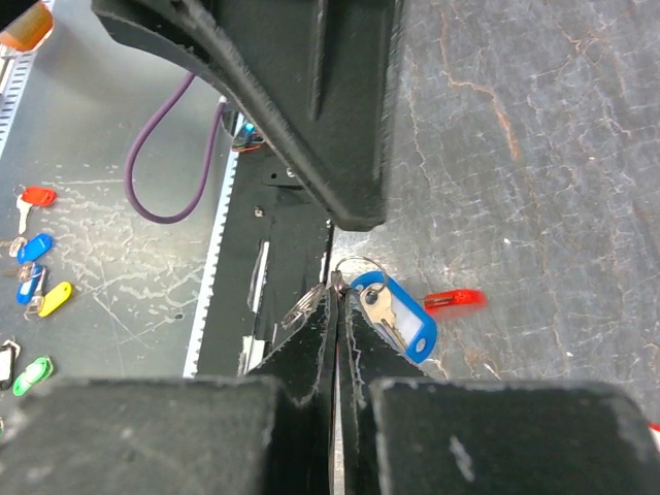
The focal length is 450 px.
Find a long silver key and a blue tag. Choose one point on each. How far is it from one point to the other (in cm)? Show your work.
Long silver key: pixel (25, 206), depth ≈ 54.1 cm
Blue tag: pixel (40, 244), depth ≈ 51.3 cm
Difference across the image ≈ 6.1 cm
Depth difference = 54.1 - 51.3 = 2.8 cm
Distance = √(difference across the image² + depth difference²) = √(6.1² + 2.8²) = 6.7 cm
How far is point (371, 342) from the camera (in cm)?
9.7
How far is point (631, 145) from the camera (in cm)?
38.9
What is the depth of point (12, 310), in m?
0.504
